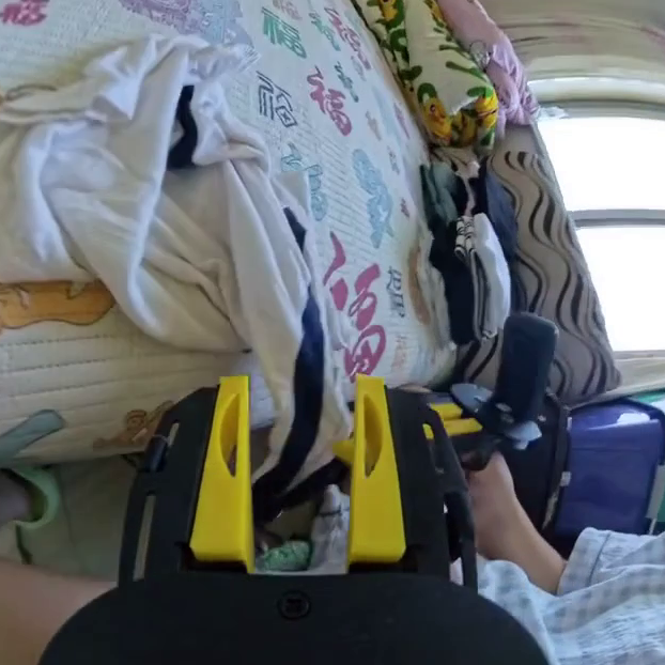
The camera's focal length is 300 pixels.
The difference in camera distance, the spot at (492, 303) minus the spot at (343, 248), is 40.3 centimeters.
Of the spot at (509, 137) and the spot at (105, 434), the camera is closer to the spot at (105, 434).
The difference in camera distance, the spot at (541, 524) minus the spot at (251, 102), is 48.3 centimeters.
The distance between the camera and the spot at (396, 180) comes out to 86.1 centimeters.
From the spot at (105, 434) to the spot at (343, 248) it is 45.0 centimeters.
As the crow flies, the spot at (396, 180) to the spot at (509, 137) is 150.4 centimeters.
